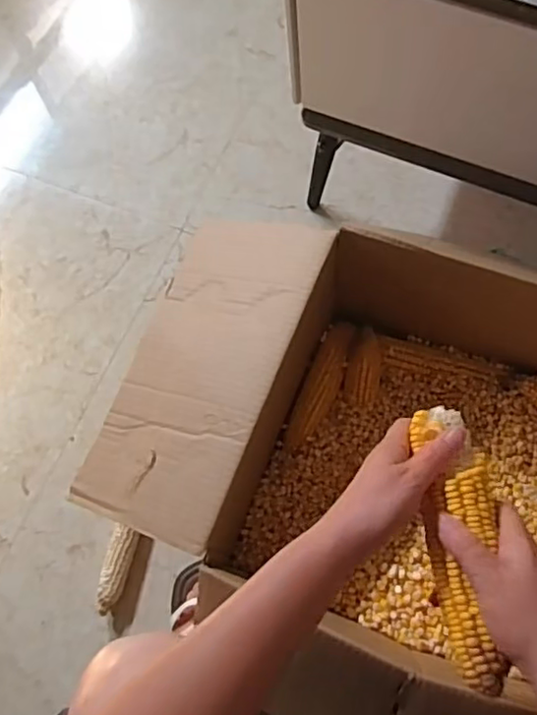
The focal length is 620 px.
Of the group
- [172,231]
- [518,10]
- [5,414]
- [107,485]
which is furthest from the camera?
[172,231]

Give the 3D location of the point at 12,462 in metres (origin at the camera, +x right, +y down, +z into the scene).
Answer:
(-0.381, 0.160, 0.964)

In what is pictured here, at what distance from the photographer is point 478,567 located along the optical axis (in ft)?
1.240

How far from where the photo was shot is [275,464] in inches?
32.37

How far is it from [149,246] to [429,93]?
1.723 ft

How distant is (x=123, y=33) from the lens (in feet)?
4.138

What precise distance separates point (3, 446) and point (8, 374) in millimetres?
117

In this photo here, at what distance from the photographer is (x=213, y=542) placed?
2.036 ft

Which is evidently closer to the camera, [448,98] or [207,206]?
[448,98]

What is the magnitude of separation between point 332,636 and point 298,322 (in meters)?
0.325

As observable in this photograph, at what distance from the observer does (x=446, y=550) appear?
403 mm

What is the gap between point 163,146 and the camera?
1.159m

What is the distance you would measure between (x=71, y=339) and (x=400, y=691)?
2.406 feet

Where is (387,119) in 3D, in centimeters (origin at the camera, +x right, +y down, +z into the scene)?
(15.8, -31.1, 81.9)

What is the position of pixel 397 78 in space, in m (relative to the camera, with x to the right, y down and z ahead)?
(0.162, -0.345, 0.774)

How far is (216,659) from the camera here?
0.344 meters

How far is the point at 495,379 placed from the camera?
0.840 metres

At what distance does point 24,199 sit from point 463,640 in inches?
40.28

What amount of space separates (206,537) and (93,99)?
912mm

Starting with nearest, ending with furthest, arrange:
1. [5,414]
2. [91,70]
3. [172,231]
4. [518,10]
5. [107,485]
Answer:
[518,10] → [107,485] → [5,414] → [172,231] → [91,70]

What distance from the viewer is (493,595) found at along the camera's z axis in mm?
372

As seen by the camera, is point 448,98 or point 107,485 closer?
point 107,485

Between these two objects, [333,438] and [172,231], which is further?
[172,231]
